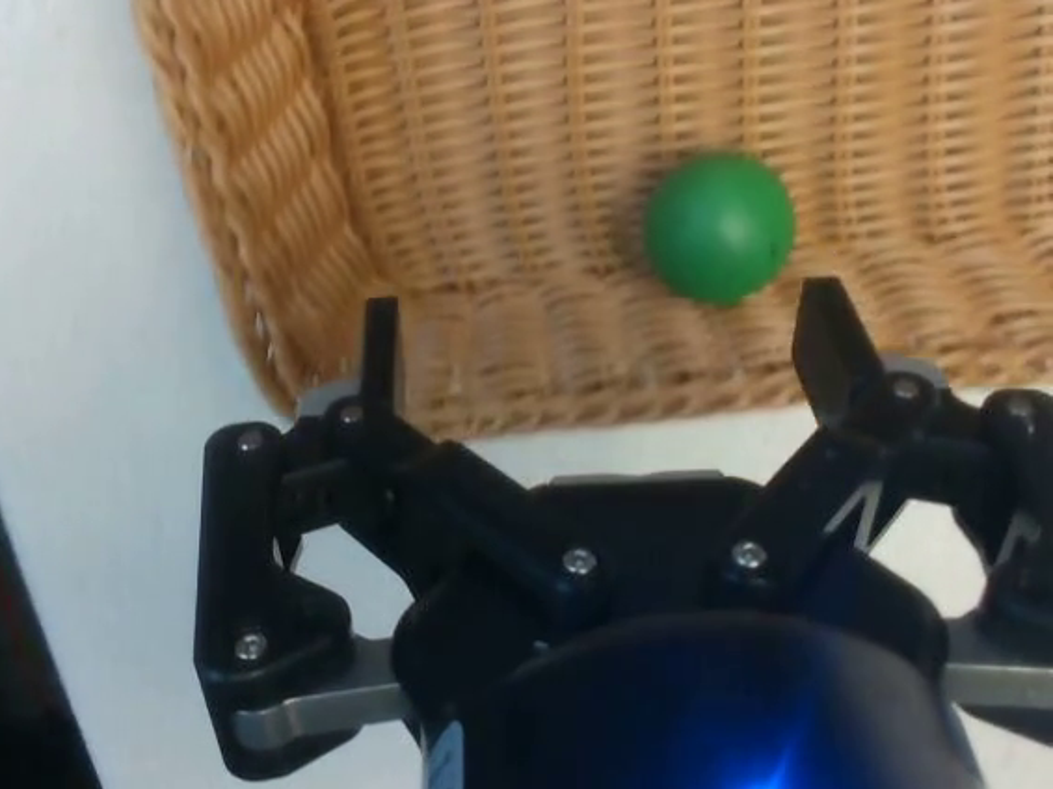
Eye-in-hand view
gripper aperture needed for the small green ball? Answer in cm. To grasp the small green ball, the gripper must open about 4.6cm.
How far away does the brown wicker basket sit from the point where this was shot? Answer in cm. The brown wicker basket has a depth from the camera of 32.3cm.
